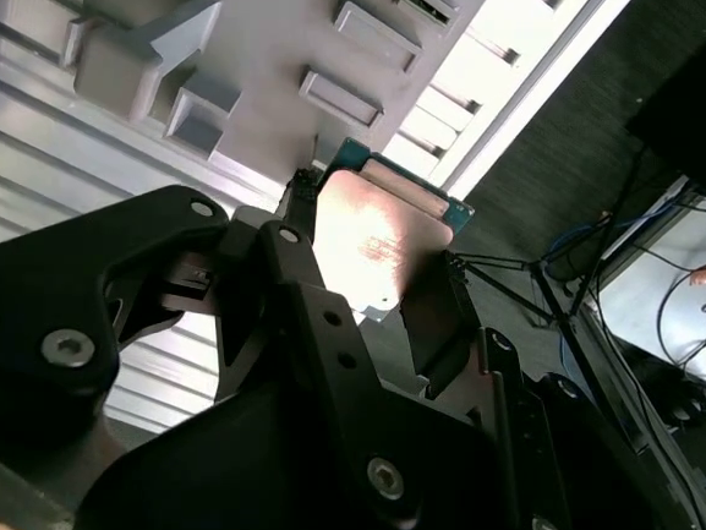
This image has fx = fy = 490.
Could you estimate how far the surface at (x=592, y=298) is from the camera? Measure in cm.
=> About 115.3 cm
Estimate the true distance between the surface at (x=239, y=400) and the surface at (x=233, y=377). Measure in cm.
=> About 2.6 cm
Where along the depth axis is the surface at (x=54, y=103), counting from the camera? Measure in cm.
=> About 34.3 cm
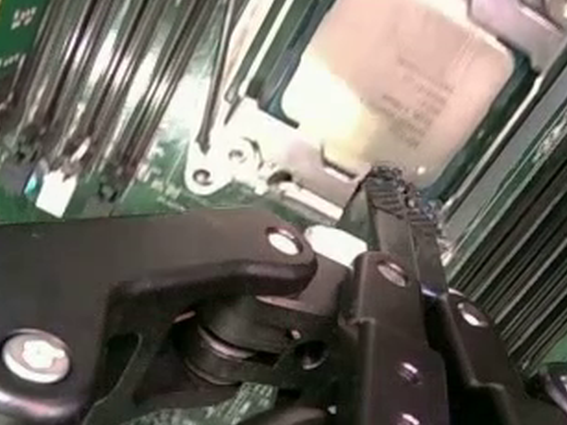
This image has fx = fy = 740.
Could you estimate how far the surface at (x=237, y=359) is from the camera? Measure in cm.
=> About 10.8 cm
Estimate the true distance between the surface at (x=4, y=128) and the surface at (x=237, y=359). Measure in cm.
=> About 9.9 cm
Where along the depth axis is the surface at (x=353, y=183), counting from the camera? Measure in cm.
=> About 18.2 cm
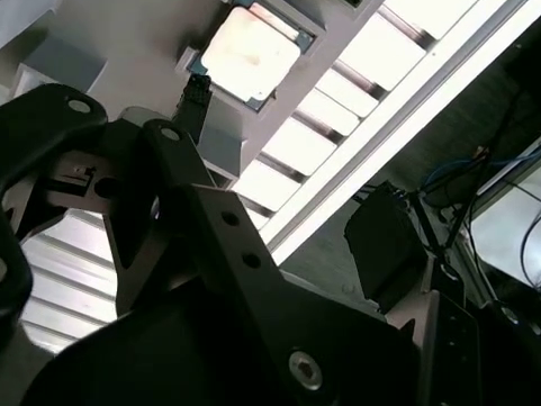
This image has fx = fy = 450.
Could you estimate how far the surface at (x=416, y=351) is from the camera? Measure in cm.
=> About 8.5 cm
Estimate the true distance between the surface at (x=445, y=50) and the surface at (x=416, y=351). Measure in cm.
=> About 22.1 cm
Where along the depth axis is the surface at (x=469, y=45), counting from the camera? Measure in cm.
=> About 25.7 cm
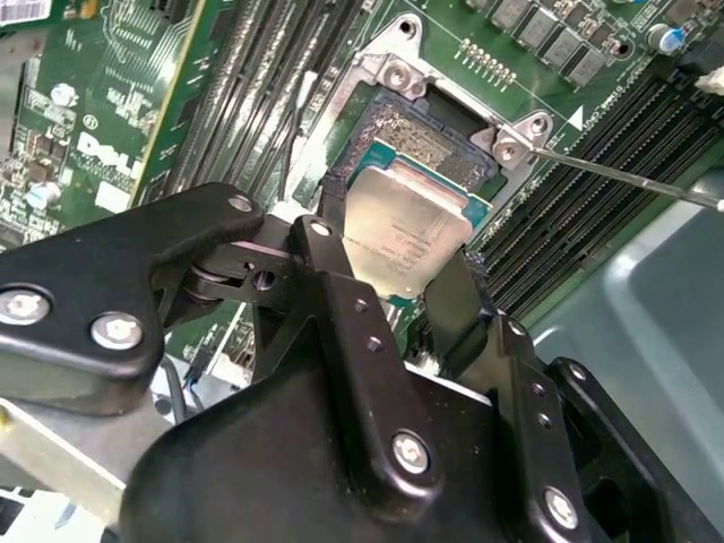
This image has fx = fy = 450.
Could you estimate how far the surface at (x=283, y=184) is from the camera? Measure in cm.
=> About 17.4 cm
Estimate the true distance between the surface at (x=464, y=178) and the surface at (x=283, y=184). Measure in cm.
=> About 6.9 cm
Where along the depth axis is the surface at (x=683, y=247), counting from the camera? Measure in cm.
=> About 16.2 cm
